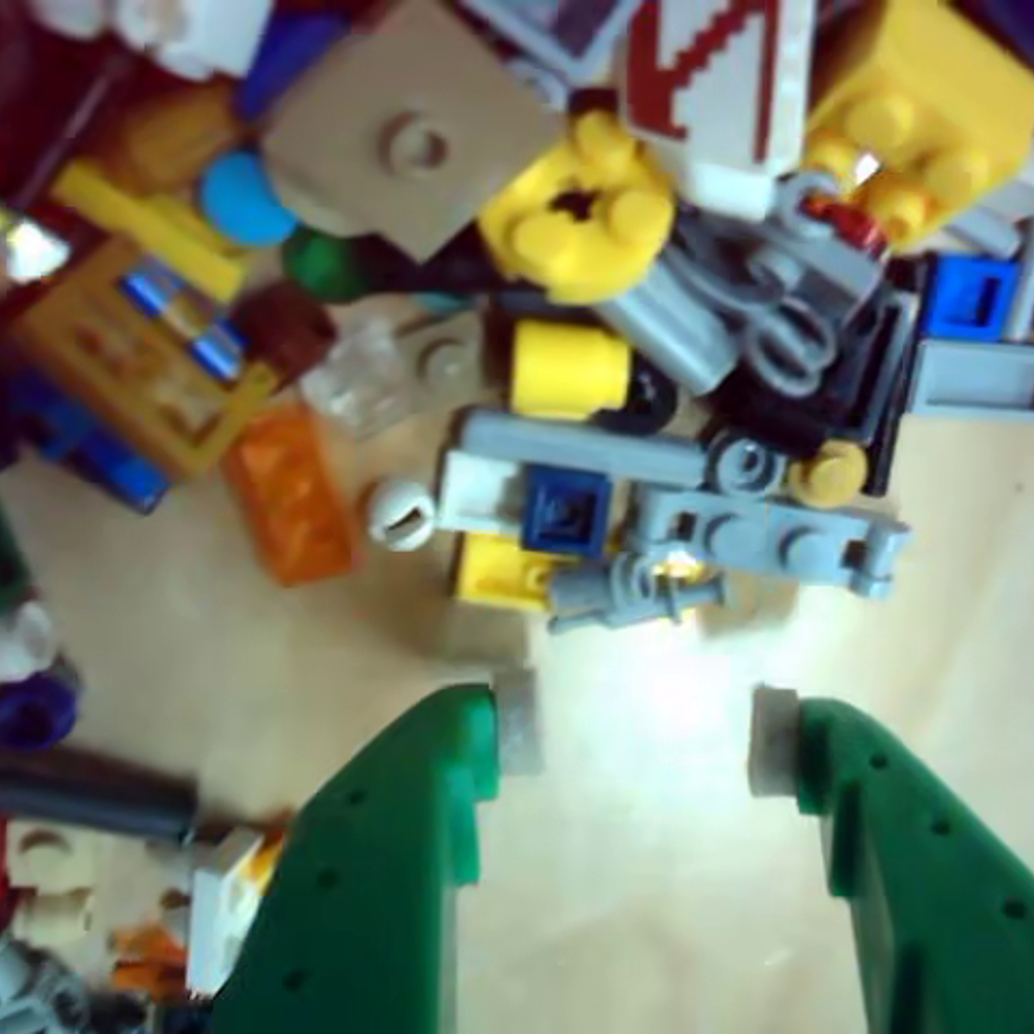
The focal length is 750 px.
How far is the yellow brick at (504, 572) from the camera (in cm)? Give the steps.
Actual size ≈ 1.1 cm
Edges: (459, 565), (548, 579)
Size in pixels = √((548 − 459)² + (579 − 565)²) = 90 px
Depth = focal length × actual size ÷ size in pixels = 750 × 1.1 ÷ 90 = 9.2 cm
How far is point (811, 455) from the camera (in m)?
0.09
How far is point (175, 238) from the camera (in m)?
0.07
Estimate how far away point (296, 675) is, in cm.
9.8
